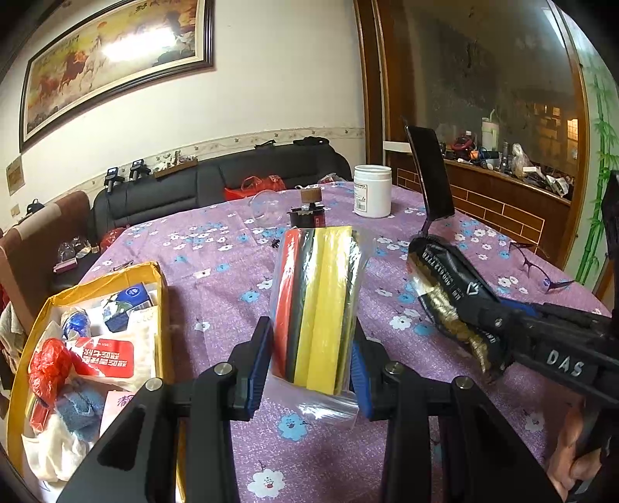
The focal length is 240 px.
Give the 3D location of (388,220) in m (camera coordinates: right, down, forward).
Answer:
(0.167, -0.083, 0.473)

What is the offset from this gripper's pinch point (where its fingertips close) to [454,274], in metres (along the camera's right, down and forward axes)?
(0.104, -0.025, 0.016)

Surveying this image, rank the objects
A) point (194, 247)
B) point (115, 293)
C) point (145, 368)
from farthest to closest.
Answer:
point (194, 247) → point (115, 293) → point (145, 368)

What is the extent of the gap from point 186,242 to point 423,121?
1552mm

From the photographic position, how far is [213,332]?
232mm

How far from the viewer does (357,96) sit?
5.322 feet

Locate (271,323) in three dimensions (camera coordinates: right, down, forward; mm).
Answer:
(-18, 30, 109)

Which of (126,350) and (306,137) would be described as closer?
(126,350)

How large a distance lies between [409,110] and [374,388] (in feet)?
5.77

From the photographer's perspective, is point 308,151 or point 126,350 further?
point 308,151

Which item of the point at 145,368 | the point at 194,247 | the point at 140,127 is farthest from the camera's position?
the point at 140,127

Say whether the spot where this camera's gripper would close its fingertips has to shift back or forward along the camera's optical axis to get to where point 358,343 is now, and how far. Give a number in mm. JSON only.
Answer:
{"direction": "back", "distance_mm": 38}

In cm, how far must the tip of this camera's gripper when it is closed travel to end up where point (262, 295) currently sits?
16.2

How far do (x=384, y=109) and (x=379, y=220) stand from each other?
136.0cm

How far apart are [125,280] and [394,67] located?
5.787 feet

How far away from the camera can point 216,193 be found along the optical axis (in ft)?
4.32

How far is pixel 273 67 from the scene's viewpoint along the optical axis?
4.282 ft

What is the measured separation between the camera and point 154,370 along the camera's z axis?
15.9cm

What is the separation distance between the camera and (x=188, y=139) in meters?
1.35

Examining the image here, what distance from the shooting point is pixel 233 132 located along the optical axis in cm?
145.3

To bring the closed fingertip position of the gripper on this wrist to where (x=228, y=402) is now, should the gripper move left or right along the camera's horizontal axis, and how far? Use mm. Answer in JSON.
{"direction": "left", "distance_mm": 25}

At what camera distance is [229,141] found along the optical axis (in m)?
1.47

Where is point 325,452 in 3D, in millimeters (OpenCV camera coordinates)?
(12, 132, 124)

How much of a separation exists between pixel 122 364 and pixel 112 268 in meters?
0.32

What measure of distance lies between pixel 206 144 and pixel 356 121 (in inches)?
47.99

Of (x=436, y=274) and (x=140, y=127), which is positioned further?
(x=140, y=127)

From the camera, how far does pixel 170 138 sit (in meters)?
1.29
